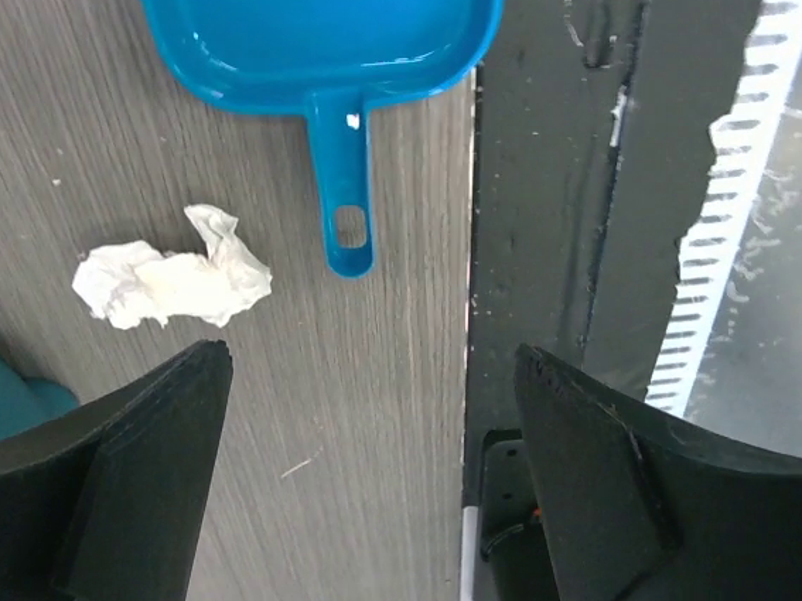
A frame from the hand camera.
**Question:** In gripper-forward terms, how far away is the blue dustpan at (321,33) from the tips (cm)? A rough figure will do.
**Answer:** roughly 12 centimeters

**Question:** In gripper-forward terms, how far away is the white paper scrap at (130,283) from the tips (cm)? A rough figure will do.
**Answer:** roughly 6 centimeters

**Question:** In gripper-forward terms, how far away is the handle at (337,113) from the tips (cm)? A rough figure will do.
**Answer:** roughly 10 centimeters

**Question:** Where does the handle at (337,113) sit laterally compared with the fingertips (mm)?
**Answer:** 13 millimeters left

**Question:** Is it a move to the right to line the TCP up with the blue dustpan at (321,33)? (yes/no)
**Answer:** no

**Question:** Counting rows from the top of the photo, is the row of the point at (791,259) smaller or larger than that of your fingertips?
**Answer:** smaller

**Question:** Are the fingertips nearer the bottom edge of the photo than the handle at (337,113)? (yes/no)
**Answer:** yes

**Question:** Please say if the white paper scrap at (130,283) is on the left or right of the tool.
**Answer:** left

